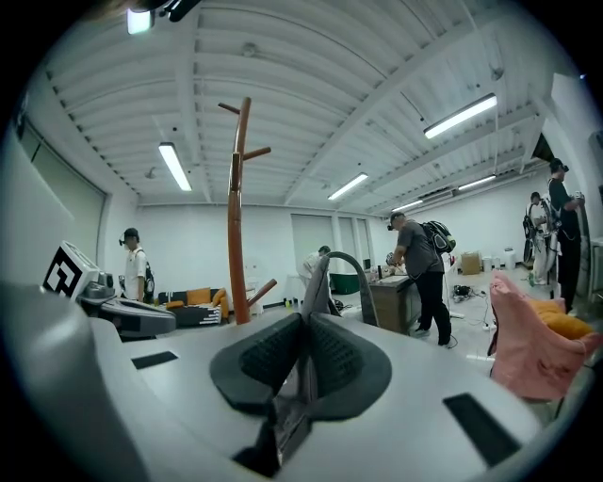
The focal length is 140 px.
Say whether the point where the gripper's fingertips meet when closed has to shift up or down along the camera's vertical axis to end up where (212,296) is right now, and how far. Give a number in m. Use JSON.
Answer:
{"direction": "down", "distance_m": 1.416}

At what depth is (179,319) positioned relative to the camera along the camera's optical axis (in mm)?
2501

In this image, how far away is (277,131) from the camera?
6.826 feet

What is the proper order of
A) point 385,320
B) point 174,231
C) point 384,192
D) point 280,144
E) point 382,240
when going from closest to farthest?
point 385,320 → point 280,144 → point 174,231 → point 384,192 → point 382,240

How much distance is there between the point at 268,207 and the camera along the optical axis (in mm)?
4762

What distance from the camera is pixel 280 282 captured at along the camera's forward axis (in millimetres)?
4588

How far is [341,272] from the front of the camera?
5856mm

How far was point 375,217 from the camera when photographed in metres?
6.775

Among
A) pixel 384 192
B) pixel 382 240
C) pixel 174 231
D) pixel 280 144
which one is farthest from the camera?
pixel 382 240

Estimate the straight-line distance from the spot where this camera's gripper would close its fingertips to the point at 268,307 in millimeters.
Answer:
4758

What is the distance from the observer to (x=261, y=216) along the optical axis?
15.022 feet

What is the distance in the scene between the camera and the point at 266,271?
441.1 cm

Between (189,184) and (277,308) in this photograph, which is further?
(277,308)

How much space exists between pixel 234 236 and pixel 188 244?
4.409 meters

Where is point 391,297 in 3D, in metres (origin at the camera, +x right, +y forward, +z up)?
(1.165, 1.627, -0.724)

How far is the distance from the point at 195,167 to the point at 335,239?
535.9 cm

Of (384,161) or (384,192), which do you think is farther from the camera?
(384,192)

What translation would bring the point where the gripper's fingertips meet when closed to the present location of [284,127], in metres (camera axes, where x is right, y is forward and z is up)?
(-0.299, 1.914, 1.995)

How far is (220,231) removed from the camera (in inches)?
154.78

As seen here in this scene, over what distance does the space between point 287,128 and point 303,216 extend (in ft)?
11.808

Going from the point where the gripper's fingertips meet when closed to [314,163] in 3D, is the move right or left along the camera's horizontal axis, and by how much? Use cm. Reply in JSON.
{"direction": "right", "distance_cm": 26.4}

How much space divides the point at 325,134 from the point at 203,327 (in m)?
4.864

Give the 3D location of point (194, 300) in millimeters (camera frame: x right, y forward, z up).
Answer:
(-2861, 3124, -1548)

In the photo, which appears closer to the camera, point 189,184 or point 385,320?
point 385,320

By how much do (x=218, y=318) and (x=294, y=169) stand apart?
4.038 m

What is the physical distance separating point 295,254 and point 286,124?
3.930 m

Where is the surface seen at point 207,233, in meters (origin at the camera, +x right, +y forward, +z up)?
(-2.772, 3.755, 0.255)
